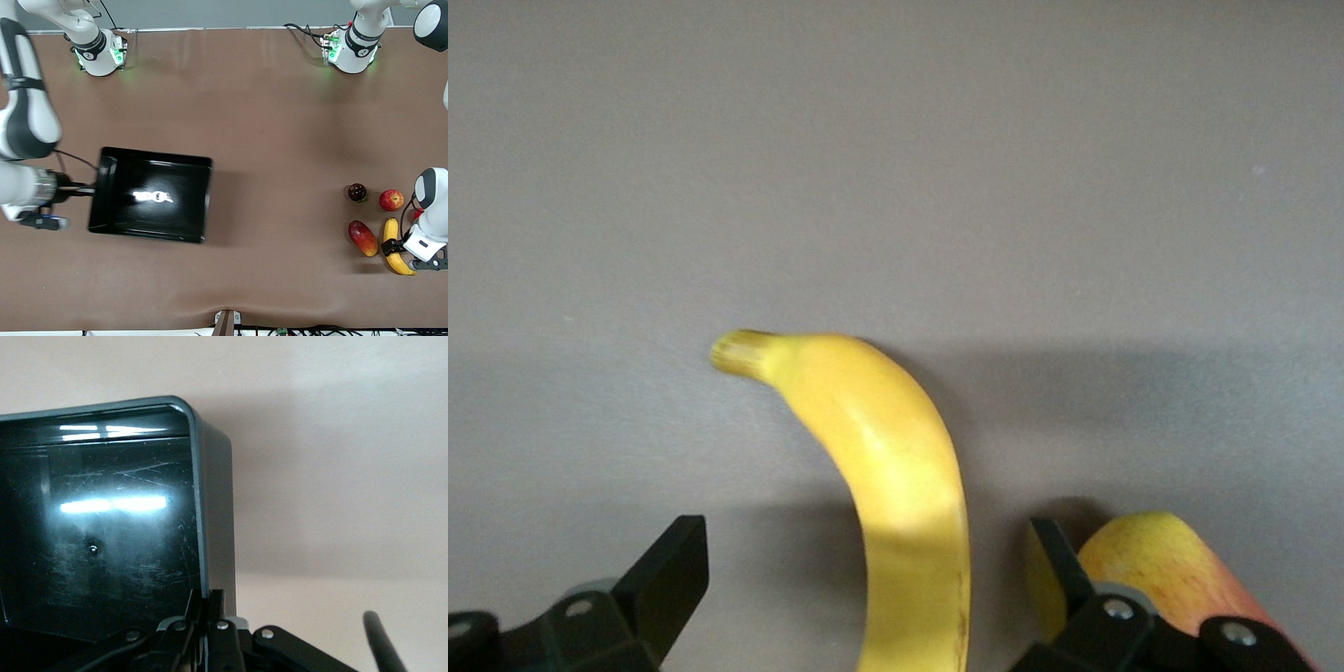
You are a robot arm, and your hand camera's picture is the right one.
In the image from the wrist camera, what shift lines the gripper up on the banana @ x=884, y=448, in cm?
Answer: right by 0.5 centimeters, then up by 2.9 centimeters
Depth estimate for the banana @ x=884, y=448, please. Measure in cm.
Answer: approximately 16.9 centimeters
